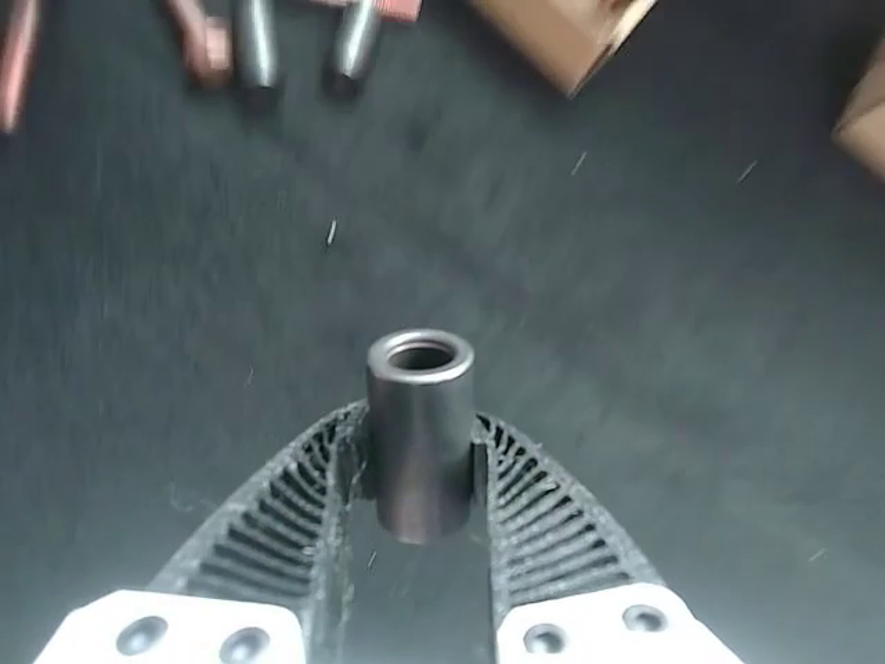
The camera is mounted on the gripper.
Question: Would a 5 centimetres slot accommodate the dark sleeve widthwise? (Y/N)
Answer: Y

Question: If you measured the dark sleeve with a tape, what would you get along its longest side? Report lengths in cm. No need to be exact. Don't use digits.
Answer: four centimetres

